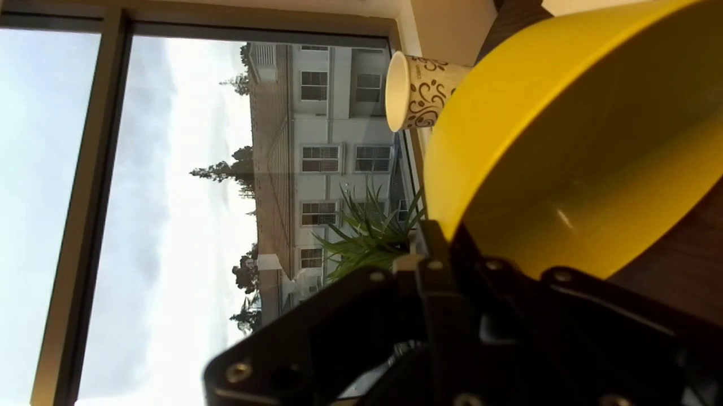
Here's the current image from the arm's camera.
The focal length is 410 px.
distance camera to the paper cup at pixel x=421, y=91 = 17.0 inches
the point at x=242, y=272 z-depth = 50.1 inches
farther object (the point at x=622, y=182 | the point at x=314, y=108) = the point at x=314, y=108
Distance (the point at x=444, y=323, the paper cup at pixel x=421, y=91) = 14.6 inches
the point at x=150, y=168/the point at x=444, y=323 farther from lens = the point at x=150, y=168
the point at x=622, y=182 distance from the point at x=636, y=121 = 1.5 inches
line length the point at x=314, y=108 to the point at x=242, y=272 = 24.8 inches
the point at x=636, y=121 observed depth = 8.4 inches
